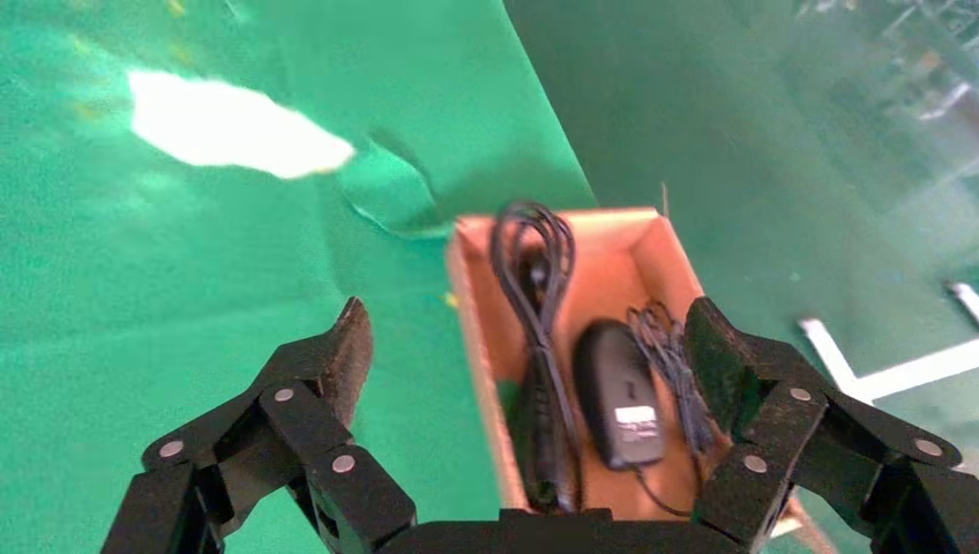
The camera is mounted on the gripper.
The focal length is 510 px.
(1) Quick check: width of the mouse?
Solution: Approximately 5.7 centimeters
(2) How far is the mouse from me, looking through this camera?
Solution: Approximately 36.8 centimeters
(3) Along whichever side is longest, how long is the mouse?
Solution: Approximately 10.8 centimeters
